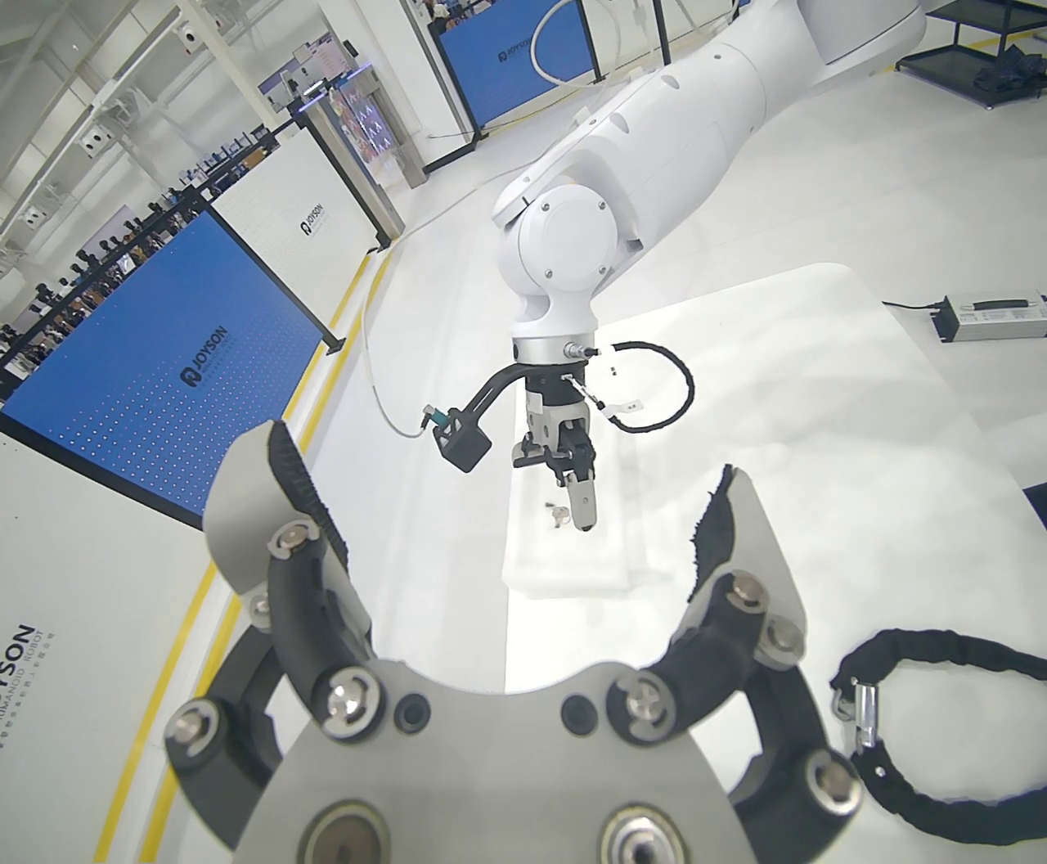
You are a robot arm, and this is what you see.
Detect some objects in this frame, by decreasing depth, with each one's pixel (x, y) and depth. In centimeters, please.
blue partition panel: [487, 52]; 389.3 cm
white partition panel: [294, 209]; 267.7 cm
blue partition panel: [199, 347]; 190.0 cm
small metal part: [844, 709]; 32.9 cm
small metal part: [865, 704]; 31.0 cm

